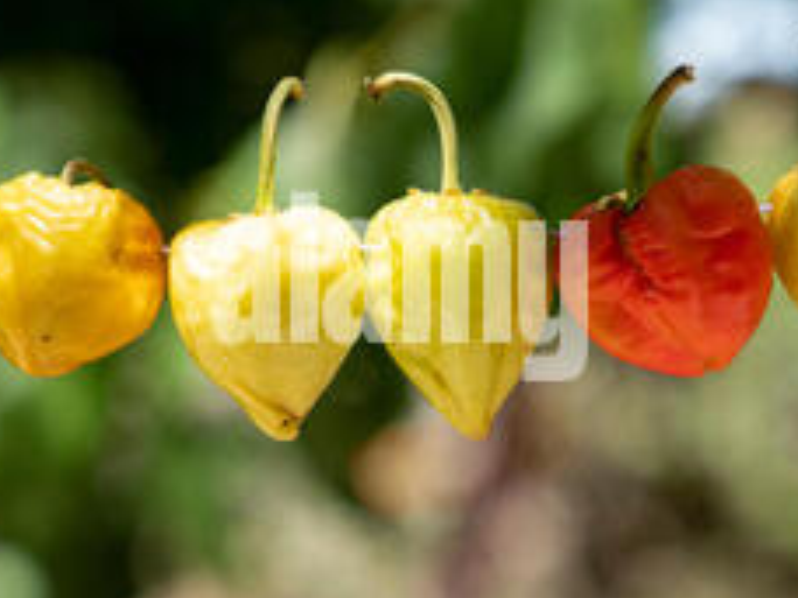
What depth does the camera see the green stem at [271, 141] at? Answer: Depth: 12.3 in.
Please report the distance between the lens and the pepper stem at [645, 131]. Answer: About 12.3 in.
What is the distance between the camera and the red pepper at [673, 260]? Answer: Roughly 12.6 in from the viewpoint.
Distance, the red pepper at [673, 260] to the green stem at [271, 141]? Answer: 2.7 in or so.
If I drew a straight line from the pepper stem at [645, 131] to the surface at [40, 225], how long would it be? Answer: Best guess: 4.0 in.
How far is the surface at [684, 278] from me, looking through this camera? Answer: It's 12.6 in away.
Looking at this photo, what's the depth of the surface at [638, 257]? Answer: That's 12.7 in.
